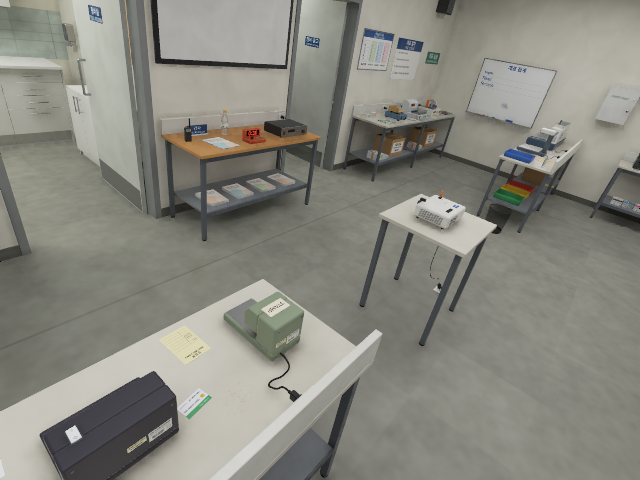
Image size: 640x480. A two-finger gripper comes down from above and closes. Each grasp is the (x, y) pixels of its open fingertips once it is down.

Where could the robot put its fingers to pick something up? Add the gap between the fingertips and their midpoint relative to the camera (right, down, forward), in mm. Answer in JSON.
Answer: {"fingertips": [[62, 441], [84, 430]], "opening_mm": 39, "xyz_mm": [-529, 421, 767]}

